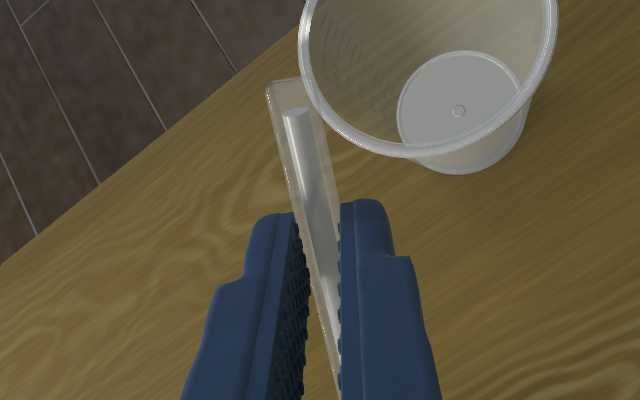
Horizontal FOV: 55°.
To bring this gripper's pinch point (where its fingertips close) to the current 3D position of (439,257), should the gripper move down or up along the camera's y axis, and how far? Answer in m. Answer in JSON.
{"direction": "down", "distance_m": 0.024}

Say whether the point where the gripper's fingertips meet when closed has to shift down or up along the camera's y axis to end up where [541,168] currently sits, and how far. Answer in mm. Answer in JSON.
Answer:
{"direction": "up", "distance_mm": 28}

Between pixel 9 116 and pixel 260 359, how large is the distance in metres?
1.602

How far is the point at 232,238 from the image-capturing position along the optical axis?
0.412 m

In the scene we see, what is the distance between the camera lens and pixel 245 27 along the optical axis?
51.26 inches

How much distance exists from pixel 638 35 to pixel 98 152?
49.30 inches

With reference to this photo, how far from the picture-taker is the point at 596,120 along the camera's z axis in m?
0.344

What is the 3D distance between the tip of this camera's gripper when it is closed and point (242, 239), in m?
0.263

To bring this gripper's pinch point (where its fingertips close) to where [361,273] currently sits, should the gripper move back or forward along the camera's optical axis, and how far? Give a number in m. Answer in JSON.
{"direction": "back", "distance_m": 0.037}

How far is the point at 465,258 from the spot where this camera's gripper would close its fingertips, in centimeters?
22.4

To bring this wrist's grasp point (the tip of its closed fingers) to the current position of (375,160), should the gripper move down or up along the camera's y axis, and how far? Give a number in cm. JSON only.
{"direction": "up", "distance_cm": 3.5}

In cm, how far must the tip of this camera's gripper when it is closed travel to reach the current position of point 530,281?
22.9

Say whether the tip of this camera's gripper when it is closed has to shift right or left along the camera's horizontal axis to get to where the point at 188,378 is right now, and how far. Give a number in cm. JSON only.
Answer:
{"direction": "left", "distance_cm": 2.2}

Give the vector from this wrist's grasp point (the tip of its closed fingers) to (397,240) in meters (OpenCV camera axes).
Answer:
(0.046, 0.014, 0.222)

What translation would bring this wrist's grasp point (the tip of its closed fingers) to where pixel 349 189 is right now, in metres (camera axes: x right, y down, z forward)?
(0.018, -0.017, 0.236)

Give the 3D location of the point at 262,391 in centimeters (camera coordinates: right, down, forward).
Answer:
(-0.9, 2.9, 9.3)

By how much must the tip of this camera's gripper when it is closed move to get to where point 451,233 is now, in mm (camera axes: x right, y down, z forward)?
(77, 10, 211)

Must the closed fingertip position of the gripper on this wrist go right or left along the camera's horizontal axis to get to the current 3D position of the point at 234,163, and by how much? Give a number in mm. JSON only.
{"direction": "left", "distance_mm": 59}

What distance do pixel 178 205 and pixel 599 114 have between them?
274mm

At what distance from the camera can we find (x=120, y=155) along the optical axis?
54.00 inches
